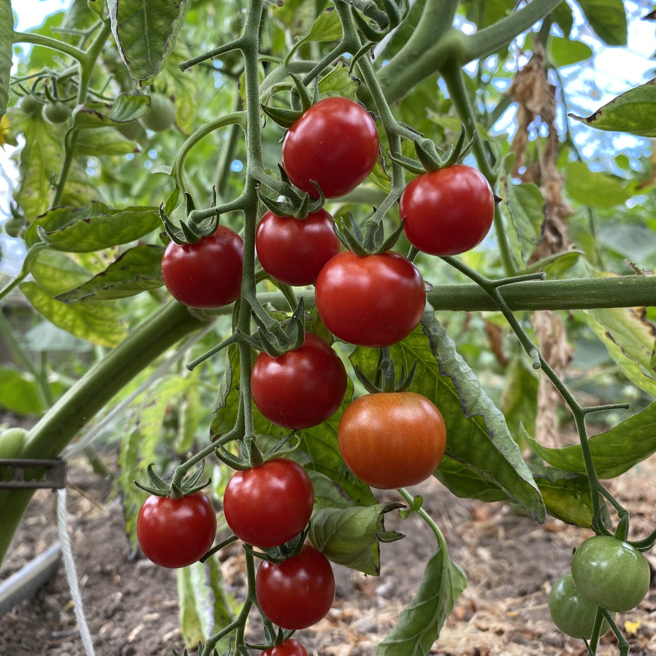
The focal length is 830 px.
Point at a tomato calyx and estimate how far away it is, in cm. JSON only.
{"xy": [435, 155], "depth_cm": 23.8}
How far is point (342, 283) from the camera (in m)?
0.231
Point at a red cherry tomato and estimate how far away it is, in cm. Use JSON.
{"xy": [370, 298], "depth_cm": 22.7}
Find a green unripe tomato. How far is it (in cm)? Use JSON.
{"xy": [610, 573], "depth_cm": 26.4}
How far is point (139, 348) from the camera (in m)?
0.384
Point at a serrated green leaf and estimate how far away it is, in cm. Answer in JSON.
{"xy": [461, 410], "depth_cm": 27.4}
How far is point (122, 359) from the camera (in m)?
0.383
